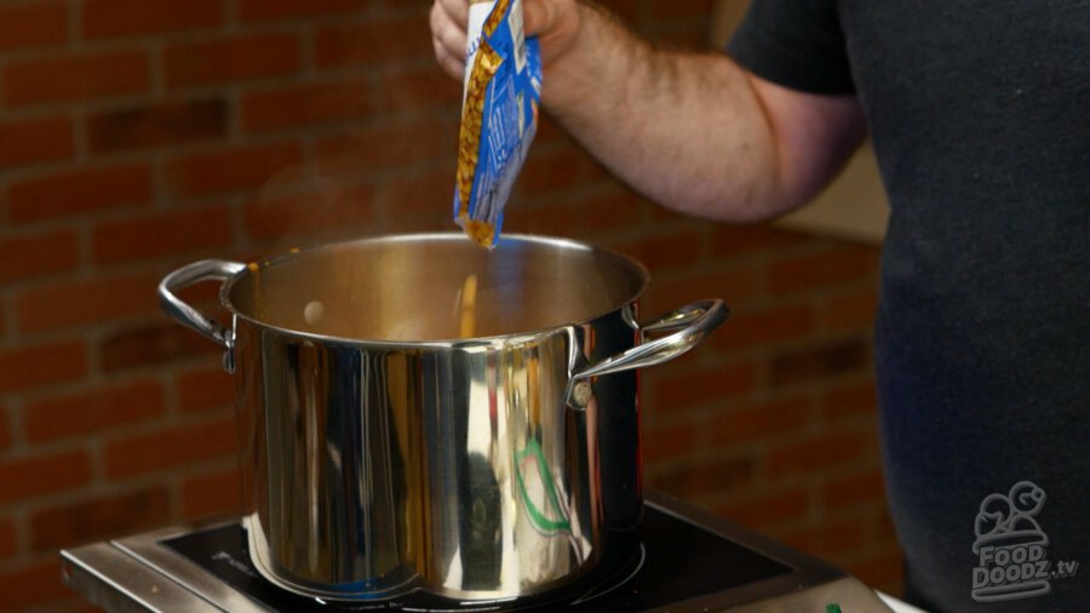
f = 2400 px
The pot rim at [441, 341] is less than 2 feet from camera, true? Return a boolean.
false

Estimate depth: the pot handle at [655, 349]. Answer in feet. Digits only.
4.6

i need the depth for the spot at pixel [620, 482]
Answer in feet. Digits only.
4.9

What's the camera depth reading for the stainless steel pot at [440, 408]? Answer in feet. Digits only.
4.6

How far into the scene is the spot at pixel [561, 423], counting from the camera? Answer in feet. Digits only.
4.7

